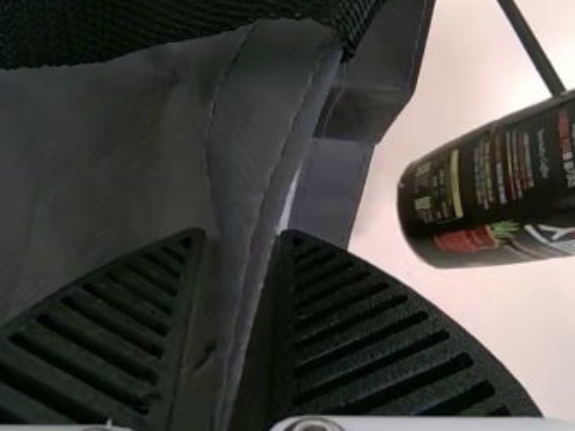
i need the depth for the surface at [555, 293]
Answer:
47.9cm
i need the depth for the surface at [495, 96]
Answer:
51.0cm
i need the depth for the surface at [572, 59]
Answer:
55.8cm
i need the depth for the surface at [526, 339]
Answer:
45.7cm
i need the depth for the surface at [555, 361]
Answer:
46.2cm
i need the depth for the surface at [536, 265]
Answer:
47.9cm
